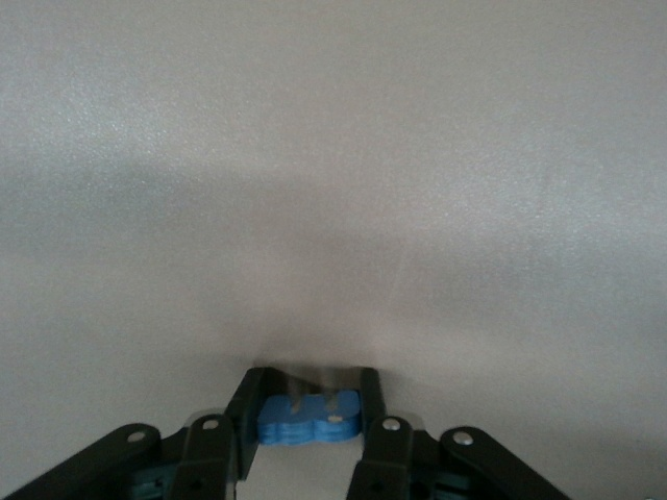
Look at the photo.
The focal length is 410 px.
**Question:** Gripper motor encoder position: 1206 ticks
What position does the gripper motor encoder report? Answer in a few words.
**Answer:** 1206 ticks

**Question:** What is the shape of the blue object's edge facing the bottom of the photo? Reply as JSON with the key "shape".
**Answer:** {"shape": "wavy, with rounded lobes"}

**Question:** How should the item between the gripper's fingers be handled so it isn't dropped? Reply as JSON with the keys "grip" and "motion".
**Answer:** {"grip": "keep both fingers closed firmly and evenly on its sides", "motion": "move slowly and smoothly, and open the fingers only once it is supported"}

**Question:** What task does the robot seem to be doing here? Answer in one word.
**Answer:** Grasping

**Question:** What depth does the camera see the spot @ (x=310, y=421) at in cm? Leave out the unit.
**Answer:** 13.4

